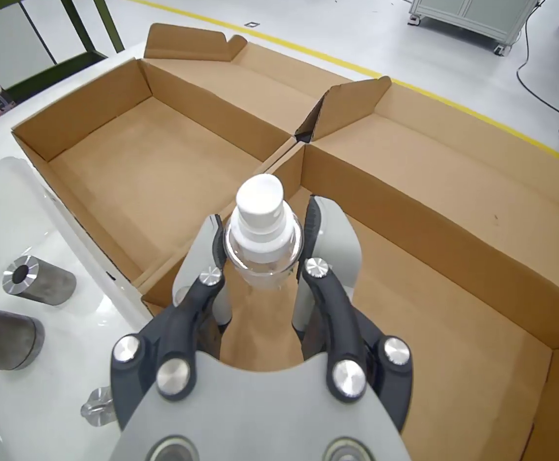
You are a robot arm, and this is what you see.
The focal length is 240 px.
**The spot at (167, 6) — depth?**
approximately 86.1 inches

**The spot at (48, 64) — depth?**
approximately 48.9 inches

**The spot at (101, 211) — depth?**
approximately 11.1 inches

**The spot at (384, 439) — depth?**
approximately 2.0 inches

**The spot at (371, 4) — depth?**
approximately 82.1 inches

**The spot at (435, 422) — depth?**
approximately 7.4 inches

